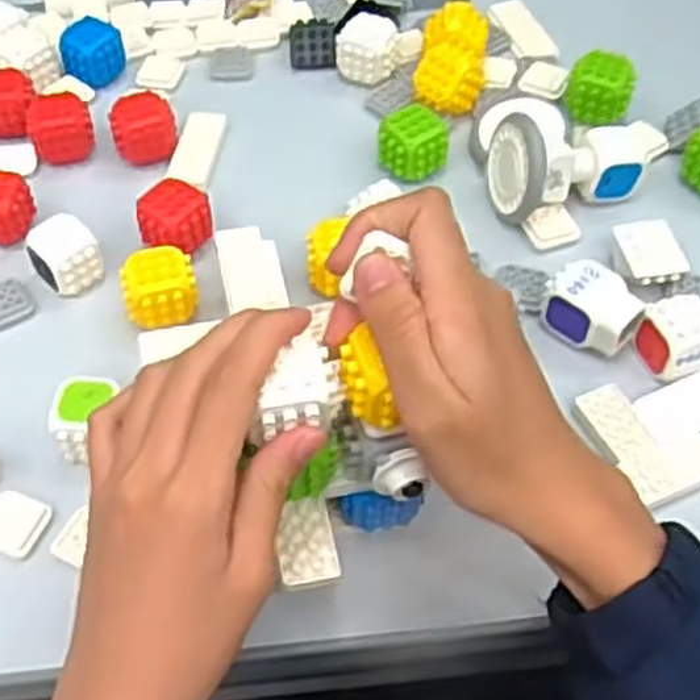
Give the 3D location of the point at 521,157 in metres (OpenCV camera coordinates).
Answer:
(0.093, -0.104, 0.531)

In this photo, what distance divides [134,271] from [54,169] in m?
0.140

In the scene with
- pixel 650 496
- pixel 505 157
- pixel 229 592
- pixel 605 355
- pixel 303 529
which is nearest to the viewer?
pixel 229 592

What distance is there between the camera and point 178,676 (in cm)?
31.1

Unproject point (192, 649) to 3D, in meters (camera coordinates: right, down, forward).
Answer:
(-0.052, 0.099, 0.312)

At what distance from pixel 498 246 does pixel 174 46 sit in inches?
10.80

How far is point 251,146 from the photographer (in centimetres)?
60.4

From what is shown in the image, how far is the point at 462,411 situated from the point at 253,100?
37.3cm

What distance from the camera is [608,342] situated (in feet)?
1.596

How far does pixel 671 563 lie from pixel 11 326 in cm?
34.9

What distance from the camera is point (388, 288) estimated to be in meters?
0.329

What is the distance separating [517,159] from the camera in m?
0.534

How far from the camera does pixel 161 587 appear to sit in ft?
1.016

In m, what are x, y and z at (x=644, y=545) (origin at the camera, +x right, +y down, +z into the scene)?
(0.105, 0.070, 0.346)

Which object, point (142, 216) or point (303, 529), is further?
point (142, 216)

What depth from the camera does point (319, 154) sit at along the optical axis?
0.596m

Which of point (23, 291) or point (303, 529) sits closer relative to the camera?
point (303, 529)

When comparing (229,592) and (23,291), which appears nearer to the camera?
(229,592)

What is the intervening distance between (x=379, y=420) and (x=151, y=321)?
182 mm

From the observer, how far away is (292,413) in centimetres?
33.8

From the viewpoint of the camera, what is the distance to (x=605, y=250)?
21.49 inches

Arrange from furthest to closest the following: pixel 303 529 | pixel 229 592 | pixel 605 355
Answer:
pixel 605 355 > pixel 303 529 > pixel 229 592

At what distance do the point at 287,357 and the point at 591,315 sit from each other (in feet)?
0.652
